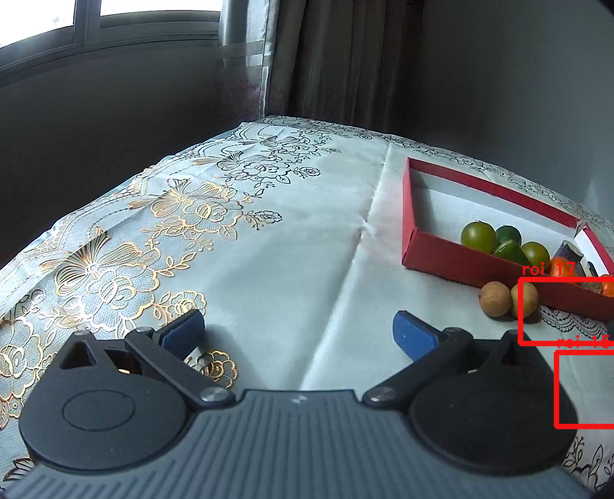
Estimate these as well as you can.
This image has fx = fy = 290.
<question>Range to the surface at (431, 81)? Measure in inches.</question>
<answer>40.3 in</answer>
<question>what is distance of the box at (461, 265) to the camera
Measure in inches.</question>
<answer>7.4 in</answer>
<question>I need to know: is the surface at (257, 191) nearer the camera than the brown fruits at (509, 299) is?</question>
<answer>no</answer>
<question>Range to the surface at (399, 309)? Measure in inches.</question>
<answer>6.9 in</answer>
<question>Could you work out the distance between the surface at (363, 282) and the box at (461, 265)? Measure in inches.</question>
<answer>3.0 in</answer>
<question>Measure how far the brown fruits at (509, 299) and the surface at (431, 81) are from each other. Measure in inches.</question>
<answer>48.4 in</answer>
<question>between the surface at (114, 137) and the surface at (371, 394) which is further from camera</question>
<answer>the surface at (114, 137)</answer>
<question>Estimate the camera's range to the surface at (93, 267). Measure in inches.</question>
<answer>6.8 in</answer>
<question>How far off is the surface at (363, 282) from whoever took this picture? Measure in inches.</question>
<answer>7.7 in</answer>
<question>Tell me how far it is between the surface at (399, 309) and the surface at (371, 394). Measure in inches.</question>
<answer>4.9 in</answer>
